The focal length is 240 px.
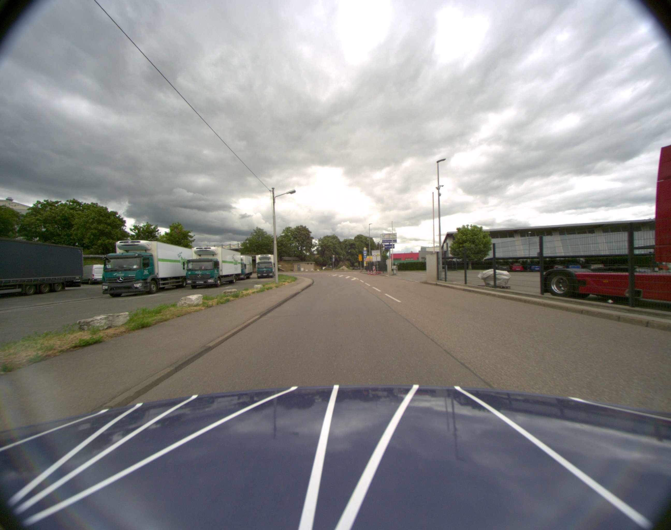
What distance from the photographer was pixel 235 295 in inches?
445

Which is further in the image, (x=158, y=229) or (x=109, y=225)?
(x=158, y=229)

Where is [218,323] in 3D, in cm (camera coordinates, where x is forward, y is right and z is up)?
(698, -352, -167)

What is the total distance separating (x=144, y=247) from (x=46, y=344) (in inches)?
584

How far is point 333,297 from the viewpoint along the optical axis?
1317cm

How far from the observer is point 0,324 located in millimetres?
8086

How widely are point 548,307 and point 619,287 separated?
1.59 metres

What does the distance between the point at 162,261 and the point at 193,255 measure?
315cm

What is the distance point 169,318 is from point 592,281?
12796 millimetres

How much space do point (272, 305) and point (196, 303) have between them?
2.88 m

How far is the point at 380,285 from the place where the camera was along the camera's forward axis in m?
18.4

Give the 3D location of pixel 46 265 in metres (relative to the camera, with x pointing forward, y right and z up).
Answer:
(18.33, -22.59, 0.19)

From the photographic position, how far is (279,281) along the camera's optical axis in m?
24.9

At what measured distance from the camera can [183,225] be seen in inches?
2060

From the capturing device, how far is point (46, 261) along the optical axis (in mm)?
18314

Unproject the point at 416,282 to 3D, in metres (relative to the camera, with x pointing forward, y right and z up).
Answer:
(19.39, 6.59, -1.25)

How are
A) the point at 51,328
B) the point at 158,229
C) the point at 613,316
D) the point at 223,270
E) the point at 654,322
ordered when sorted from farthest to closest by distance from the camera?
the point at 158,229 > the point at 223,270 > the point at 51,328 > the point at 613,316 > the point at 654,322

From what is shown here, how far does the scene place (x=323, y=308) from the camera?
9761mm

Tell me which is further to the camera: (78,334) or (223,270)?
(223,270)

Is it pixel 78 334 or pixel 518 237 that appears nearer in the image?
pixel 78 334

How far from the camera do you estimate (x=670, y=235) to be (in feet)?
17.5

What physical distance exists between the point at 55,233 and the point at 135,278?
162 ft

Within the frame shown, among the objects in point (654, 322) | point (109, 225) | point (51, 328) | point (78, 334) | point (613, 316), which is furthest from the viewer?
point (109, 225)
